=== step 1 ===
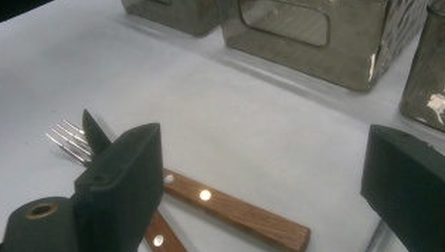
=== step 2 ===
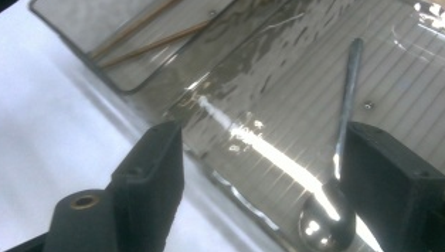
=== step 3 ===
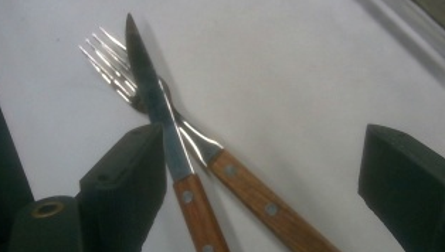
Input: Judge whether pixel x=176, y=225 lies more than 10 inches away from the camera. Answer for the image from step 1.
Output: No.
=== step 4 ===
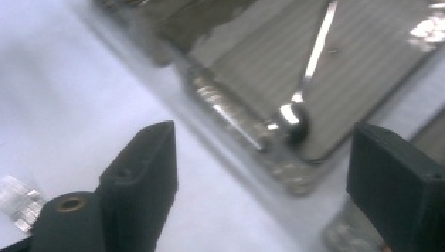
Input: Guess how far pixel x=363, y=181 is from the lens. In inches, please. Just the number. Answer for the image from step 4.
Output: 3.5
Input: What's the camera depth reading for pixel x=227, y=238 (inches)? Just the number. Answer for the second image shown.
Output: 8.8
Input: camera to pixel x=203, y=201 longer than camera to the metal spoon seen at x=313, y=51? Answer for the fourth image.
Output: No.
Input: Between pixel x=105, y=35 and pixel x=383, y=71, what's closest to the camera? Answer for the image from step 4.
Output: pixel x=383, y=71
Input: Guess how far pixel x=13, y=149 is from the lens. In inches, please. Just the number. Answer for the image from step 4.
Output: 11.2
